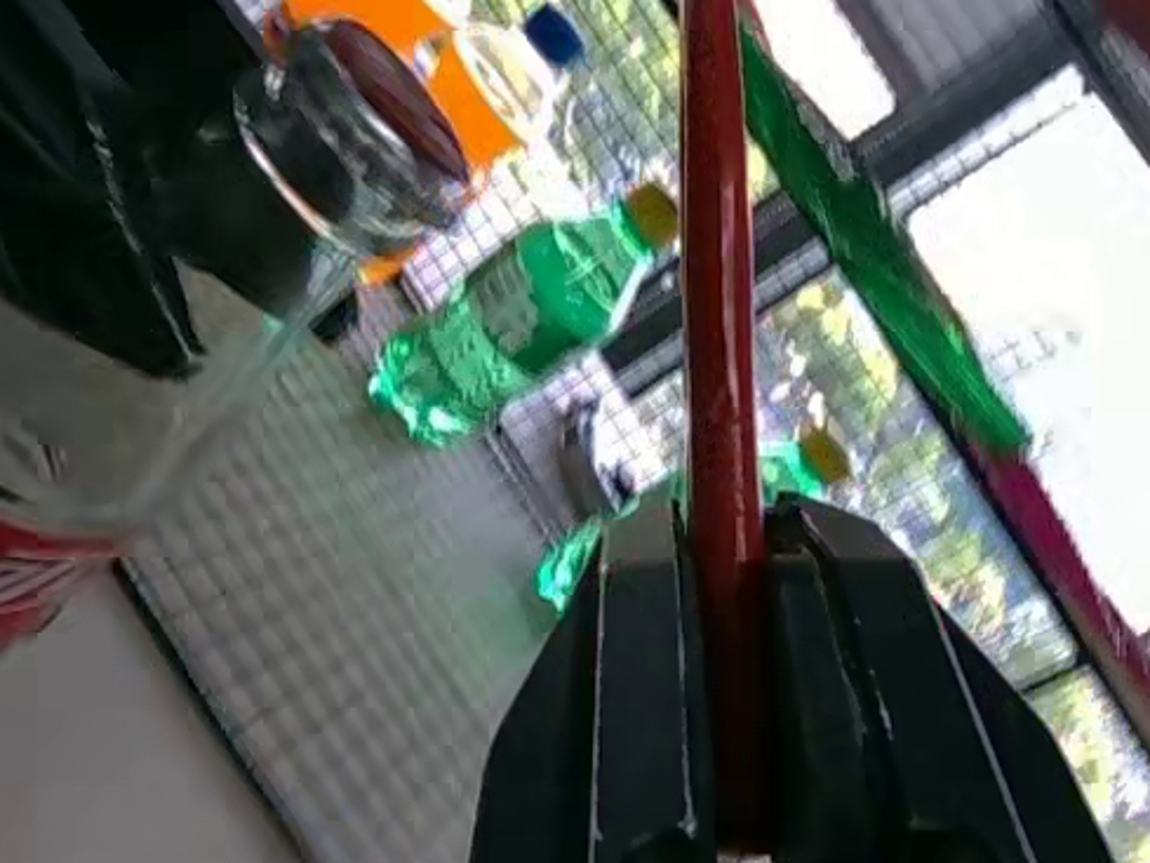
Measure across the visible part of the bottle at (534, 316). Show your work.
True size ≈ 5.4 cm
Edge pixels: (489, 256), (565, 357)
Size in the image = √((565 - 489)² + (357 - 256)²) = 126 px
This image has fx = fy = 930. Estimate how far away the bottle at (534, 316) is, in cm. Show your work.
Depth = focal length × true size / size in the image = 930 × 5.4 / 126 = 39.9 cm
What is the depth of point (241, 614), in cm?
28.3
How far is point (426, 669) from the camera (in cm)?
34.5
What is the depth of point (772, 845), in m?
0.072
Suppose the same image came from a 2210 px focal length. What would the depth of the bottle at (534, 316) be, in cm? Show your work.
Depth = focal length × true size / size in the image = 2210 × 5.4 / 126 = 94.7 cm
